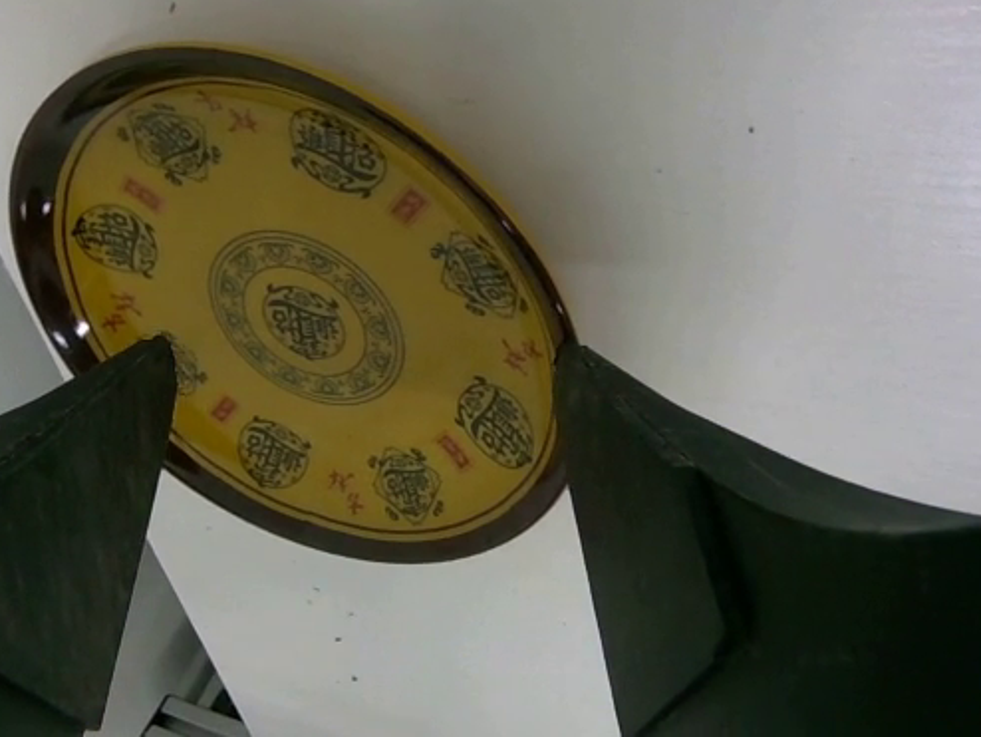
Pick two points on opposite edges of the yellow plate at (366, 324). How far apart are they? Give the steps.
Actual size ≈ 14.5 cm
Opposite edges: (74, 76), (525, 527)
Apparent size = √((525 - 74)² + (527 - 76)²) = 638 px
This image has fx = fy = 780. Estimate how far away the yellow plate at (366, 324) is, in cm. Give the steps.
Depth = focal length × actual size / apparent size = 780 × 14.5 / 638 = 17.7 cm
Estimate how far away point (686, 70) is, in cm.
13.2
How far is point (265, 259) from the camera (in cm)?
19.1
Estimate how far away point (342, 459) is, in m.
0.222
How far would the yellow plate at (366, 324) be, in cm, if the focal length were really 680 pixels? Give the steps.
Depth = focal length × actual size / apparent size = 680 × 14.5 / 638 = 15.5 cm
